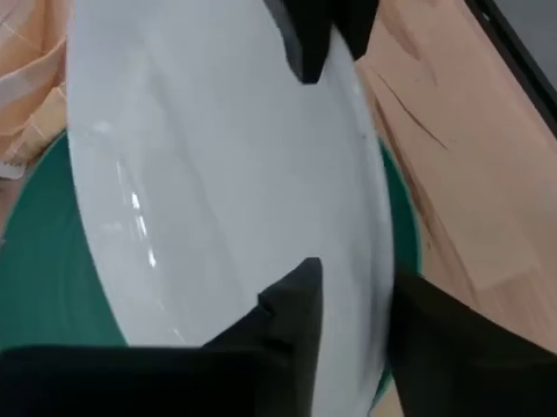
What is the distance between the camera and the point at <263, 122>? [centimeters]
13.7 centimeters
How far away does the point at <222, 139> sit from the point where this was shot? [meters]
0.160 meters
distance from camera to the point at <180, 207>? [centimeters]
18.8 centimeters
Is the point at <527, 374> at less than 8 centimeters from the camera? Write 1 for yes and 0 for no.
1
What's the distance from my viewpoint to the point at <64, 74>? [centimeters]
26.0 centimeters
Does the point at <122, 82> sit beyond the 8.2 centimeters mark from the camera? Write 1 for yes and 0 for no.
1
